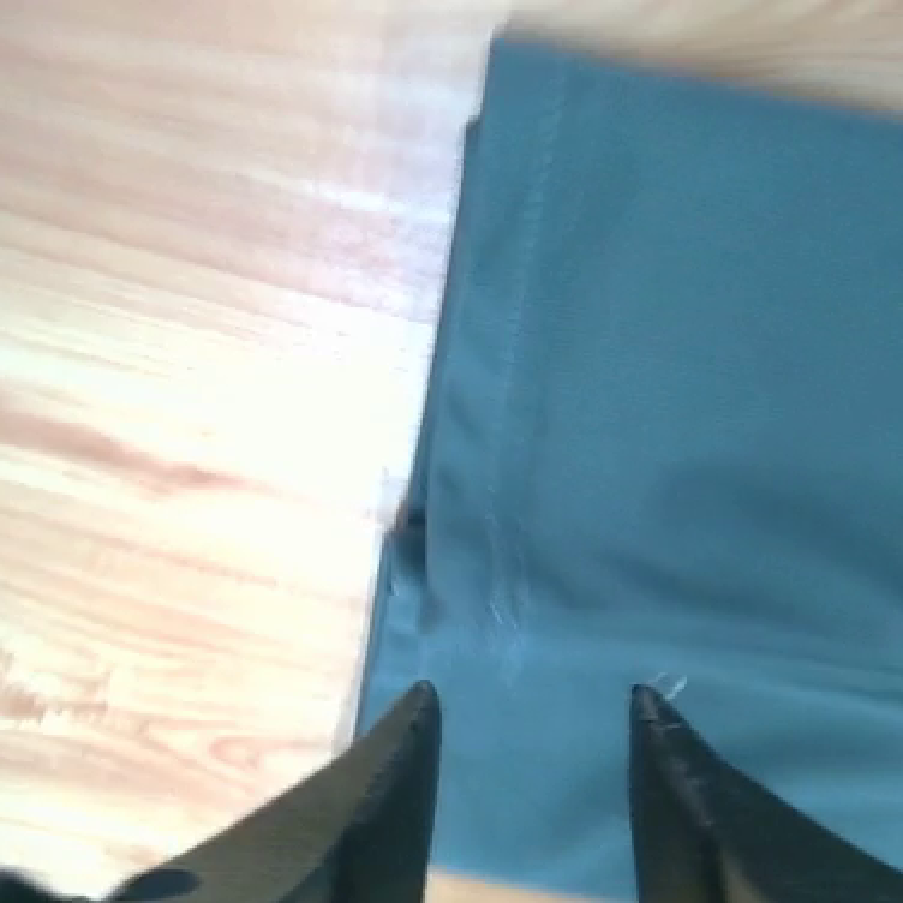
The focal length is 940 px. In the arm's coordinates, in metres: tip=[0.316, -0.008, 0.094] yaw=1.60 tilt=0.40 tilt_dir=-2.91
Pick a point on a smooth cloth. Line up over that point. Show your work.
Smooth cloth: at (851, 431)
Where the gripper would land: (564, 523)
Error right in the picture ~ 0.062 m
Error up in the picture ~ 0.024 m
Picture right, in the arm's axes = (cos(yaw), sin(yaw)) = (cos(1.60), sin(1.60)) = (-0.029, 1.000)
Picture up, in the arm's axes = (-sin(yaw), cos(yaw)) = (-1.000, -0.029)
Move = error right * picture right + error up * picture up = 0.062 * (-0.029, 1.000) + 0.024 * (-1.000, -0.029) = (-0.026, 0.061) m
New position = tip + move = (0.316, -0.008) + (-0.026, 0.061) = (0.290, 0.053) m
Distance to move = sqrt((-0.026)**2 + 0.061**2) = 0.066 m
Lined up before moving (within 0.02 m)? 0.066 >= 0.02, so no
